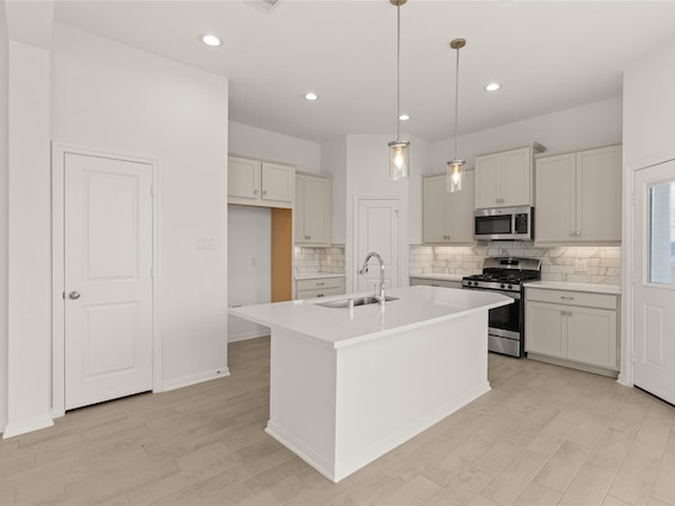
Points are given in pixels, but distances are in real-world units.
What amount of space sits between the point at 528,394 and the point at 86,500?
3.23 meters

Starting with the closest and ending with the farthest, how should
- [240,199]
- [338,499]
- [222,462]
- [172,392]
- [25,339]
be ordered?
[338,499] → [222,462] → [25,339] → [172,392] → [240,199]

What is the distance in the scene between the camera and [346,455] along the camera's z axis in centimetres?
212

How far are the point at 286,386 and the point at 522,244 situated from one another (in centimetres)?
371

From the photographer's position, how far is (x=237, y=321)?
5172 mm

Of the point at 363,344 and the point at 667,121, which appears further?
the point at 667,121

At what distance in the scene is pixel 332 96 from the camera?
414 cm

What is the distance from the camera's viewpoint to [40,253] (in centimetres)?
276

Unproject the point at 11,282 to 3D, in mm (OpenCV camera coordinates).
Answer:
(-2251, 205, 2654)

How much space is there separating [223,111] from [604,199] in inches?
159

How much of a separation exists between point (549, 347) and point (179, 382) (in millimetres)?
3831

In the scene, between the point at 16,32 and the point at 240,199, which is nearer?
the point at 16,32

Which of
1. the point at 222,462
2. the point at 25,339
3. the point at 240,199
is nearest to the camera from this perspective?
the point at 222,462

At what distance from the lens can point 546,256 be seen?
14.8ft

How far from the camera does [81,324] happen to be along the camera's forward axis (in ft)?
9.85

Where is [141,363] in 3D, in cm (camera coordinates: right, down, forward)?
(-169, 96, 328)

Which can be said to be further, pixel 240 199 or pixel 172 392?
pixel 240 199

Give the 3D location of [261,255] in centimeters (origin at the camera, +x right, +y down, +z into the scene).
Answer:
(-110, 3, 545)

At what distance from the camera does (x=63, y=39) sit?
291 cm

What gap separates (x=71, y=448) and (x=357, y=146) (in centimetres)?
460

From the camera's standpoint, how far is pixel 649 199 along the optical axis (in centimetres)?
315

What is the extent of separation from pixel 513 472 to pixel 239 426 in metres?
1.83

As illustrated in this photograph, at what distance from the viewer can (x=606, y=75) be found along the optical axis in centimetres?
344
